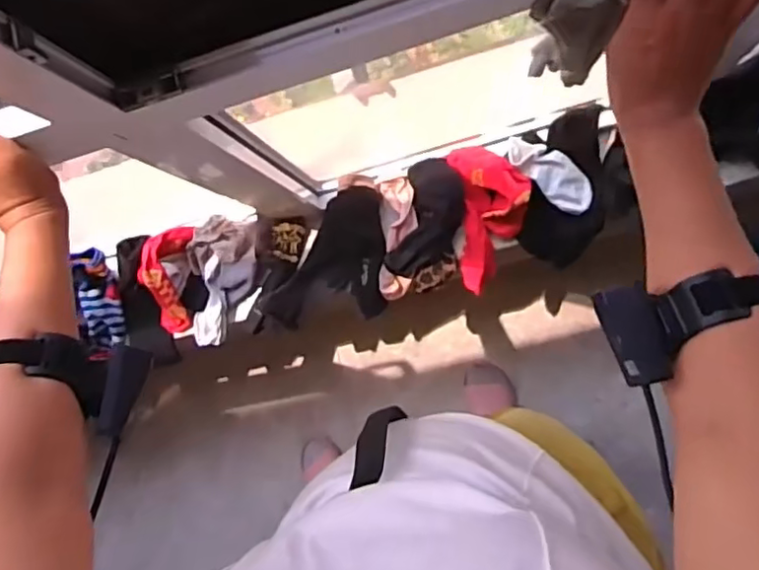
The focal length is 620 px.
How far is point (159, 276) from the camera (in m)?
0.969
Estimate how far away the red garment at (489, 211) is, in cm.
94.4
